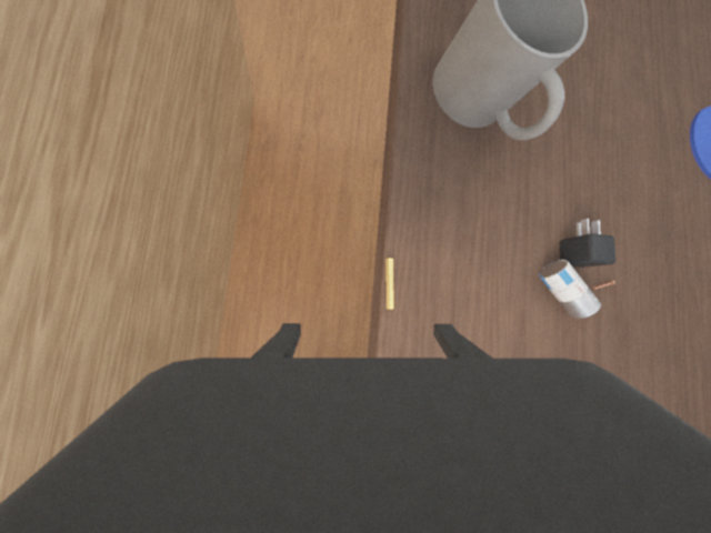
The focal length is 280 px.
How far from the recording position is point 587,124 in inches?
12.20

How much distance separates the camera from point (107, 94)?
34.0 centimetres

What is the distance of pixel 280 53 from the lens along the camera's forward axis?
1198 millimetres

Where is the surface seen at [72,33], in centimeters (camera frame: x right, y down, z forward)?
(-28.3, -23.3, 28.4)

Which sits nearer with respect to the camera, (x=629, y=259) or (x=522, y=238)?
(x=522, y=238)

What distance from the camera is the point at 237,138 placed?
3.142ft

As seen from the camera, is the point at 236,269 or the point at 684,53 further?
the point at 236,269

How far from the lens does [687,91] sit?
351 millimetres

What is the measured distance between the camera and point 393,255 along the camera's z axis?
246 millimetres

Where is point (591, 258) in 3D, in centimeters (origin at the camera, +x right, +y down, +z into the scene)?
(20.9, -0.7, 25.1)

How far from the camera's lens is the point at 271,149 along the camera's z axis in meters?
1.15

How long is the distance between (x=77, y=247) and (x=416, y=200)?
0.38 metres

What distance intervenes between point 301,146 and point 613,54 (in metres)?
1.03

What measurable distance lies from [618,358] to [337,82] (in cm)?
135.3

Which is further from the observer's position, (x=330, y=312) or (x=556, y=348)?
(x=330, y=312)

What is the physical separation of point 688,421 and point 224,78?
3.514 ft

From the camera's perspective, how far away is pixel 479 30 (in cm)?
20.7
